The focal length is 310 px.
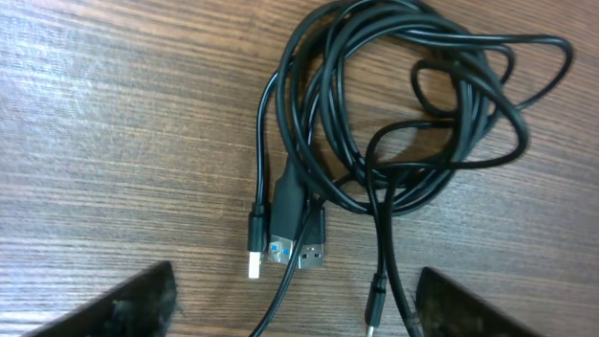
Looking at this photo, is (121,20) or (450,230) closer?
(121,20)

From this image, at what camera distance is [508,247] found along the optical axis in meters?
0.184

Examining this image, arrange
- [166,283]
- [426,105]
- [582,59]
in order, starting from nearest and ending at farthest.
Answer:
[166,283], [426,105], [582,59]

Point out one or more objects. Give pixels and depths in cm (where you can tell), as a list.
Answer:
- white-tipped plug (254, 248): 13.7 cm
- cables (405, 111)
- small black plug (373, 305): 14.5 cm

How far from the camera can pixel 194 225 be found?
5.54 inches

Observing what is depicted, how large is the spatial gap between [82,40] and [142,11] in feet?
0.085

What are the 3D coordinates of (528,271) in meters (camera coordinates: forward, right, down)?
(0.190, 0.142, 0.064)

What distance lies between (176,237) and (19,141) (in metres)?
0.072

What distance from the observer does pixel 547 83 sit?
0.583ft

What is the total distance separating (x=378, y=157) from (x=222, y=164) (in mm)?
77

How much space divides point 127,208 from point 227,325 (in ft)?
0.238

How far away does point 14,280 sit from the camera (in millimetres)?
126

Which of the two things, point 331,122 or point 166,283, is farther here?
point 331,122

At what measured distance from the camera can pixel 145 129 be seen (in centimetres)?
13.2

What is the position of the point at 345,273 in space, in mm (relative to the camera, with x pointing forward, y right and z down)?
(161, 24, 55)

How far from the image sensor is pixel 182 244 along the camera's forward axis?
0.461 ft

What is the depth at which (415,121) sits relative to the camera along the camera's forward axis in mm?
157

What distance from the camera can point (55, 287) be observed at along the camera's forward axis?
0.427 feet
